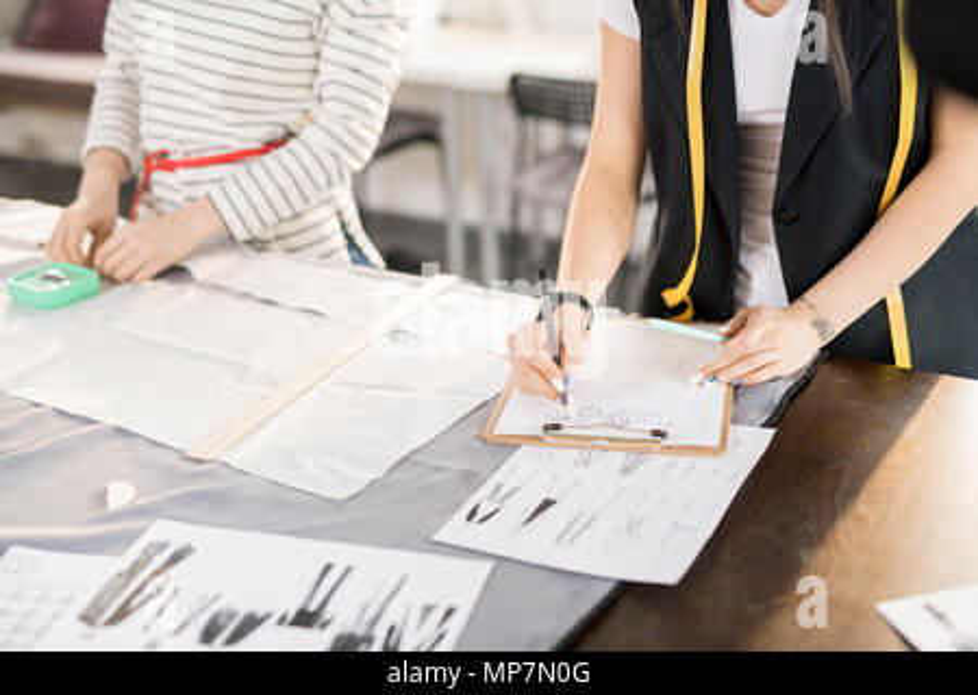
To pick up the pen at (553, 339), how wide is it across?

0.01 metres

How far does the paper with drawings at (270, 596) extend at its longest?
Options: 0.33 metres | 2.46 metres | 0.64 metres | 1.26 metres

0.33 metres

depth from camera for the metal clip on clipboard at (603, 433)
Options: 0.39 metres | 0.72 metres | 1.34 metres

1.34 metres

